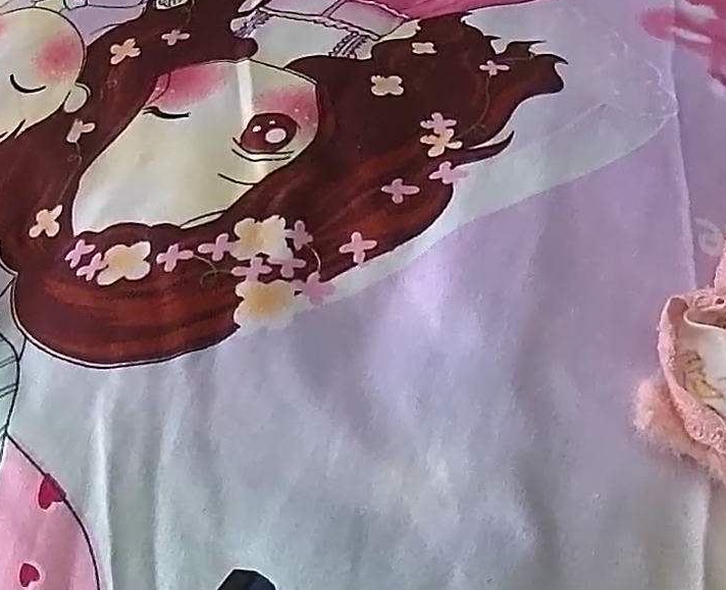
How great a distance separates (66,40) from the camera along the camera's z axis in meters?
0.225

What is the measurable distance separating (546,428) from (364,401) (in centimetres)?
4.4

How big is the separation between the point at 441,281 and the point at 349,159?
0.054 m

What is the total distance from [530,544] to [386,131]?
135 mm

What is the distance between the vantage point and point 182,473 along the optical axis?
0.139m

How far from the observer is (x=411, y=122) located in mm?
204

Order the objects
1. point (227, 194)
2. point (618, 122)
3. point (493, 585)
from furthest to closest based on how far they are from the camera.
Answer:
point (618, 122), point (227, 194), point (493, 585)

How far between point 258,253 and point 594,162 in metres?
0.110

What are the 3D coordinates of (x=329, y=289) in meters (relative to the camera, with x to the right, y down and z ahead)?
(-0.009, -0.001, 0.167)

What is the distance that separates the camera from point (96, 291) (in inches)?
6.67

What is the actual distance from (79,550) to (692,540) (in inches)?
5.83

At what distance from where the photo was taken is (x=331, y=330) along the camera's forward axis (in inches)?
6.27

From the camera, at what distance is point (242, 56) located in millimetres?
224

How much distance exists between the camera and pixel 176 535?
0.431 ft

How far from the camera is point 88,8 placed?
0.236 metres

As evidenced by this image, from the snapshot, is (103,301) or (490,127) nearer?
(103,301)

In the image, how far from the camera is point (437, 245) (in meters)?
0.174

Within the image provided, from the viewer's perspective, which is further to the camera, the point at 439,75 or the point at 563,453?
the point at 439,75

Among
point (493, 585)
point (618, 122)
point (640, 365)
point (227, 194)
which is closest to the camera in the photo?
point (493, 585)

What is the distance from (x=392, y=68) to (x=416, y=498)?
15.6 centimetres

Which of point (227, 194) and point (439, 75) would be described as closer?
point (227, 194)

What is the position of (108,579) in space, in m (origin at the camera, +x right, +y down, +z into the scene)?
(-0.062, 0.060, 0.126)

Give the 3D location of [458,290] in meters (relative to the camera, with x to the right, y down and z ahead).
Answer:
(0.025, -0.001, 0.165)
